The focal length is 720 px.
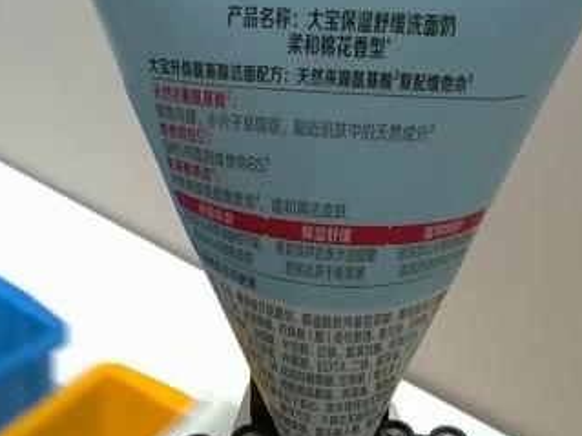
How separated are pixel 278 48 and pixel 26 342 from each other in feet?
1.395

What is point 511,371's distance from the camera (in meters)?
0.534

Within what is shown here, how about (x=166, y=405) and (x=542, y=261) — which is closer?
(x=166, y=405)

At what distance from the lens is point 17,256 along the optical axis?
2.087 ft

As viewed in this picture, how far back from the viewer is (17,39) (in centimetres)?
70.2

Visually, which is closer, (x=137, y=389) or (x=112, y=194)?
(x=137, y=389)

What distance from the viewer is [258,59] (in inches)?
3.54

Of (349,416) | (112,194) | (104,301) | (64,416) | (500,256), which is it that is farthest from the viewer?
(112,194)

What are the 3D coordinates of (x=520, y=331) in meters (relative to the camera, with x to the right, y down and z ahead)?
(0.168, 0.083, 0.520)

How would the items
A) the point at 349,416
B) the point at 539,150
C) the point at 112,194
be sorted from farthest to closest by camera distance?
the point at 112,194 > the point at 539,150 > the point at 349,416

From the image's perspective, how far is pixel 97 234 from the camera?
2.263 feet

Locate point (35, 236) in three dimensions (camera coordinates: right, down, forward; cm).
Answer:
(-23.8, 1.8, 66.8)

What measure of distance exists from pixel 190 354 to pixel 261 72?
49.1cm

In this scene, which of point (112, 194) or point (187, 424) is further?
point (112, 194)

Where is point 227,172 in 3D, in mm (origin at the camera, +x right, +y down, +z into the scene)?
(-9, -6, 99)

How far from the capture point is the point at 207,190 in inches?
4.06

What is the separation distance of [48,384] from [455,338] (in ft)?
0.987

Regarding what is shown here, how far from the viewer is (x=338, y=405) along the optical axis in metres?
0.124

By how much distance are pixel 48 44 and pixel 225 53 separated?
644 millimetres

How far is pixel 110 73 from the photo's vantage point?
2.137ft

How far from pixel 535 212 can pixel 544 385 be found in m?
0.135

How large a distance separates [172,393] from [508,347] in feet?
0.849

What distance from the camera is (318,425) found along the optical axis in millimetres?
128
